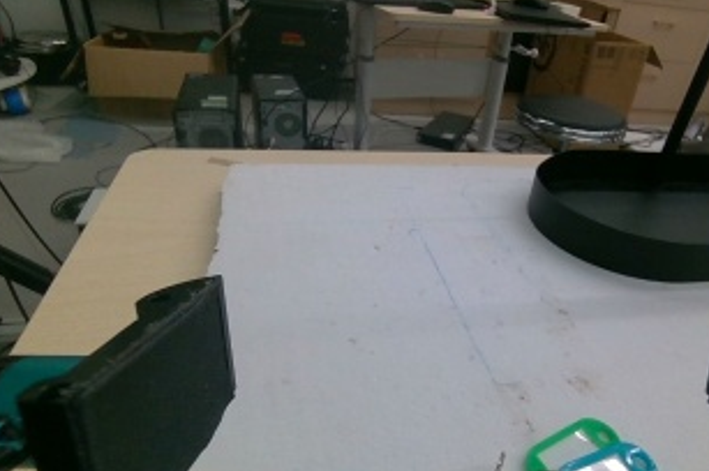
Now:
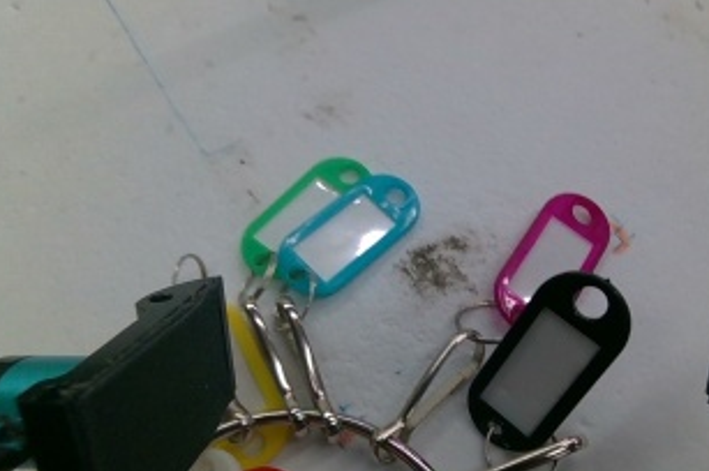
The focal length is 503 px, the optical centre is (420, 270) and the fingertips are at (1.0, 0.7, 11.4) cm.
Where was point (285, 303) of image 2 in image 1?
out of view
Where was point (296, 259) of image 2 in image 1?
out of view
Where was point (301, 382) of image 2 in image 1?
out of view
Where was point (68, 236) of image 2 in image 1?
[398, 406]
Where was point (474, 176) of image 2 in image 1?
[700, 470]
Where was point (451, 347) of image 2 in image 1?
out of view
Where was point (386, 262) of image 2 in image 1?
out of view
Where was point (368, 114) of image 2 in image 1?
[614, 395]
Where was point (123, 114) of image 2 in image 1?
[440, 336]
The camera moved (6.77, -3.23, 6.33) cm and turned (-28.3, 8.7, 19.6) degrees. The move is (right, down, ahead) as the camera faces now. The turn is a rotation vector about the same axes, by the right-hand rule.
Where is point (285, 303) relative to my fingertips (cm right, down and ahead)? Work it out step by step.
Match in image 1: out of view, so can't triangulate
Depth by eye: about 13.0 cm
Right of the camera = (x - centre x) * depth / focal length = (285 - 420) * 13.0 / 503 = -3.5 cm
Down from the camera = (y - centre y) * depth / focal length = (303 - 270) * 13.0 / 503 = 0.9 cm
Offset = (right, down, depth) - fingertips = (-3.5, 0.9, 13.0) - (1.0, 0.7, 11.4) = (-4.5, 0.2, 1.6) cm
Between the fingers? no
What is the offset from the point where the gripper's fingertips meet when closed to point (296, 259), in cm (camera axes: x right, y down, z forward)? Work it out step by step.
Match in image 1: out of view, so can't triangulate
Depth by eye: about 14.0 cm
Right of the camera = (x - centre x) * depth / focal length = (296 - 420) * 14.0 / 503 = -3.5 cm
Down from the camera = (y - centre y) * depth / focal length = (259 - 270) * 14.0 / 503 = -0.3 cm
Offset = (right, down, depth) - fingertips = (-3.5, -0.3, 14.0) - (1.0, 0.7, 11.4) = (-4.5, -1.0, 2.6) cm
Between the fingers? no
